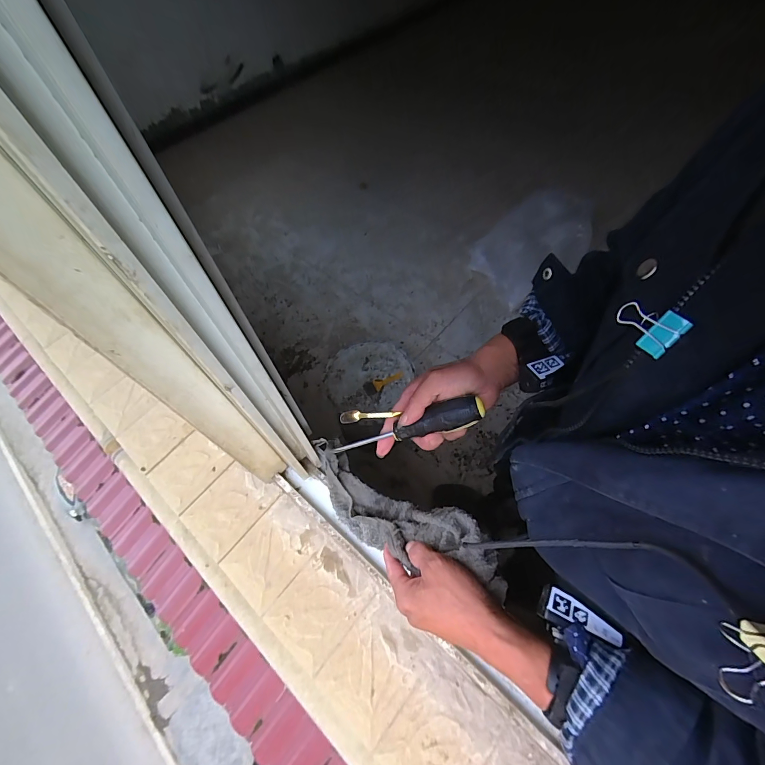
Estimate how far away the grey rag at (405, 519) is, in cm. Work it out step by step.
Opposite edges: (315, 440), (504, 600)
Physical size across the line of sight: about 32.1 cm
Size in pixels = sqrt((504 - 315)^2 + (600 - 440)^2) = 248 px
Focal length: about 360 px
Depth = focal length * physical size / size in pixels = 360 * 32.1 / 248 = 46.6 cm
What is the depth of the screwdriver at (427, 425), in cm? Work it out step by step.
Opposite edges: (329, 449), (486, 413)
Physical size across the line of sight: about 18.6 cm
Size in pixels = sqrt((486 - 329)^2 + (449 - 413)^2) = 161 px
Depth = focal length * physical size / size in pixels = 360 * 18.6 / 161 = 41.6 cm
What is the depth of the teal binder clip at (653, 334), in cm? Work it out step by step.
Opposite edges: (622, 304), (666, 351)
Physical size across the line of sight: about 4.0 cm
Size in pixels = sqrt((666 - 622)^2 + (351 - 304)^2) = 64 px
Depth = focal length * physical size / size in pixels = 360 * 4.0 / 64 = 22.5 cm
